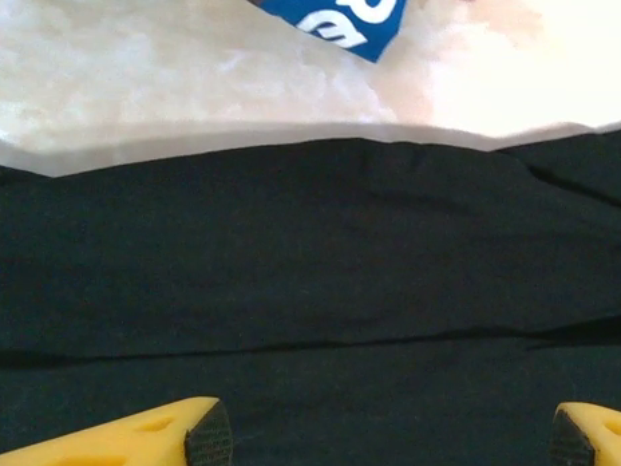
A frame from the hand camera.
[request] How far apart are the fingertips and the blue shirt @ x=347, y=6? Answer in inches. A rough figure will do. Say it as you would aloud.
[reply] nine inches
